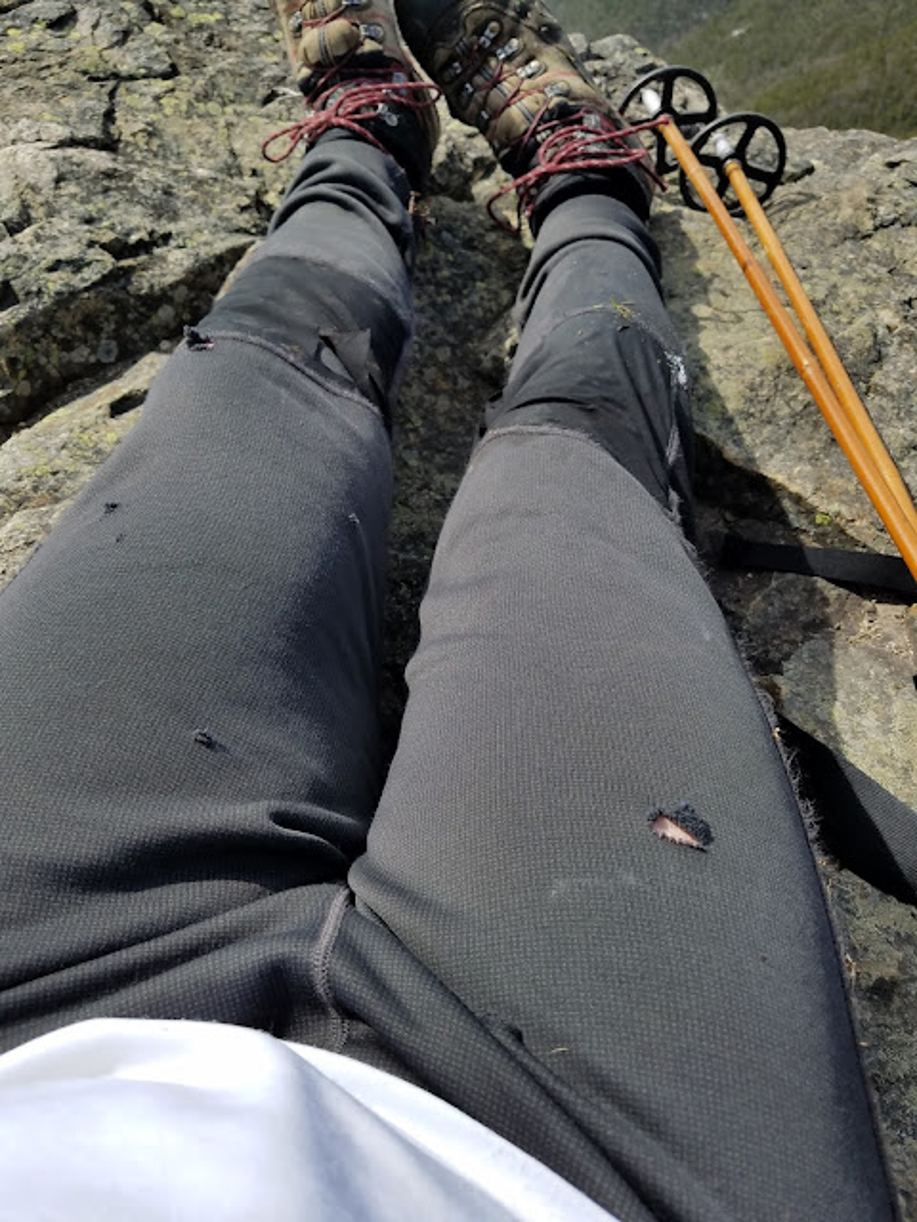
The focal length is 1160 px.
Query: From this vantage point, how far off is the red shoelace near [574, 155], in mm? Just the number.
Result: 959
